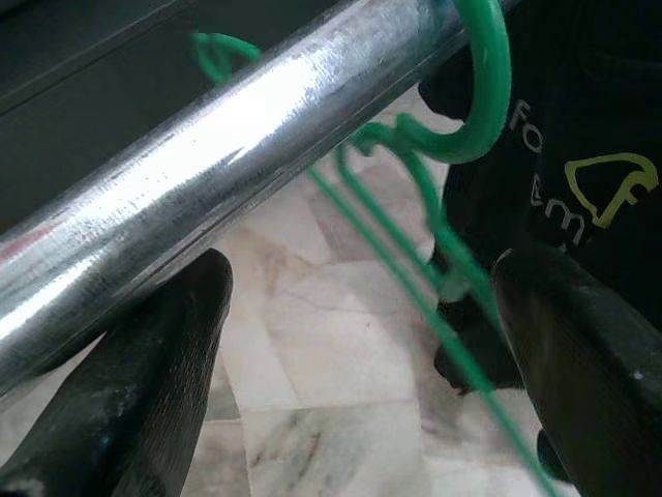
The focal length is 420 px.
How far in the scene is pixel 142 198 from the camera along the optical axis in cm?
7.3

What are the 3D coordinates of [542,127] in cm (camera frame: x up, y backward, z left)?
(8.8, -30.1, -15.0)

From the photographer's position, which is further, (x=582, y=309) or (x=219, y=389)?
(x=219, y=389)

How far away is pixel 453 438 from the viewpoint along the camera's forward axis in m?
0.771

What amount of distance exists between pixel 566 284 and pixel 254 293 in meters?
0.892

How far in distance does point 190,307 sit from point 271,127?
3.8 centimetres

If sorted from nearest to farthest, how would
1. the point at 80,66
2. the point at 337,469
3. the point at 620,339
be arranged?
1. the point at 620,339
2. the point at 80,66
3. the point at 337,469

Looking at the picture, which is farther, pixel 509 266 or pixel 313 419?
pixel 313 419

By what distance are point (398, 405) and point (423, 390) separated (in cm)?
5.6

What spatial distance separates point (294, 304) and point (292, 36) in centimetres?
84.0

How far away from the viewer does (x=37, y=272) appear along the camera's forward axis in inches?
2.65

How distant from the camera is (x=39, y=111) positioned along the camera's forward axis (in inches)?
19.71

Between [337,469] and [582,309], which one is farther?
[337,469]

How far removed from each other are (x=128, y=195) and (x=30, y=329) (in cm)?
2.7

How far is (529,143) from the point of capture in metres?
0.325

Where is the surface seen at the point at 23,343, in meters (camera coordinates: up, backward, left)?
(-0.015, -0.066, 0.050)

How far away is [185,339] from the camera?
0.232 feet

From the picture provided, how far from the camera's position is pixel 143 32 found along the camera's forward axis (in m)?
0.516

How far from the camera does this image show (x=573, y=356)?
6.7 cm

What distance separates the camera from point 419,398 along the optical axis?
807 millimetres

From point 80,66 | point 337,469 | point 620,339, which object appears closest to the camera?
point 620,339

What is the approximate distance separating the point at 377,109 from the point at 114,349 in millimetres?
74

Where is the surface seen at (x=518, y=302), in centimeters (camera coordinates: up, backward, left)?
(-1.1, -8.5, -3.7)
